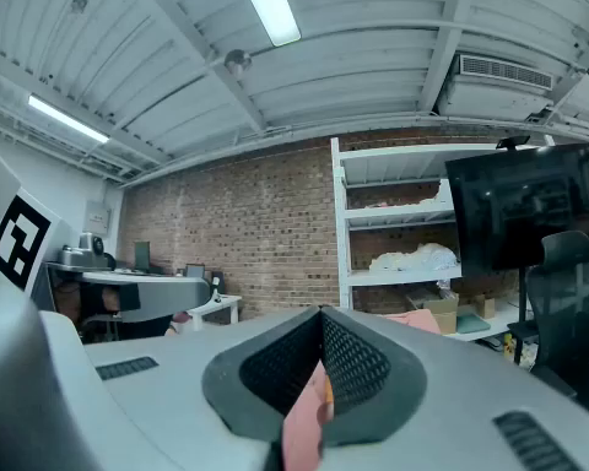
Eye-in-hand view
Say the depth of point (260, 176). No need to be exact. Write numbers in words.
two hundred eleven centimetres
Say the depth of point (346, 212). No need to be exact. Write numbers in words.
one hundred eleven centimetres
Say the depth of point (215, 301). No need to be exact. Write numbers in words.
one hundred sixty-four centimetres
